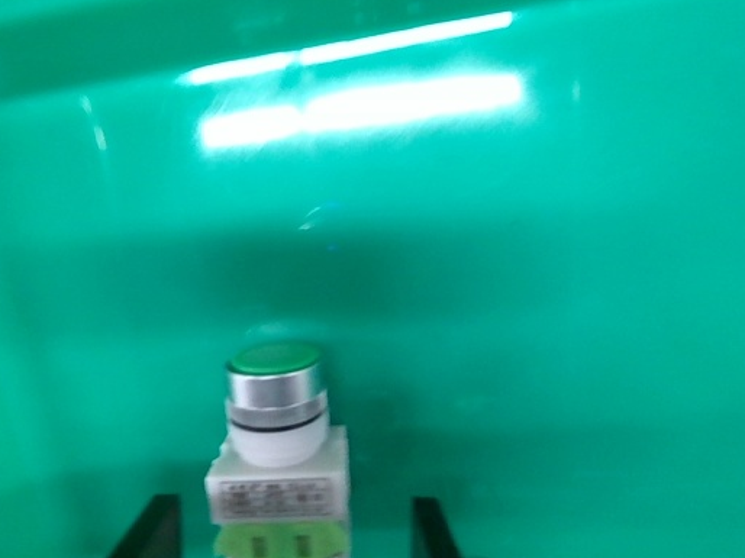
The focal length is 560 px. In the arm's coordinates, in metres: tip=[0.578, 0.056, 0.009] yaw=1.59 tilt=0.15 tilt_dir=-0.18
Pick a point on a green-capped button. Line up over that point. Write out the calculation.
Green-capped button: pixel (280, 471)
Spot straight below the gripper: (295, 521)
Offset right in the image ~ -0.003 m
Offset up in the image ~ 0.022 m
Image right, in the arm's axes = (cos(yaw), sin(yaw)) = (cos(1.59), sin(1.59)) = (-0.019, 1.000)
Image up, in the arm's axes = (-sin(yaw), cos(yaw)) = (-1.000, -0.019)
Move = offset right * image right + offset up * image up = -0.003 * (-0.019, 1.000) + 0.022 * (-1.000, -0.019) = (-0.022, -0.003) m
Target = tip + move = (0.578, 0.056) + (-0.022, -0.003) = (0.556, 0.053) m
Distance to move = sqrt((-0.022)**2 + (-0.003)**2) = 0.022 m
Already lined up (within 0.02 m)? 0.022 >= 0.02, so no
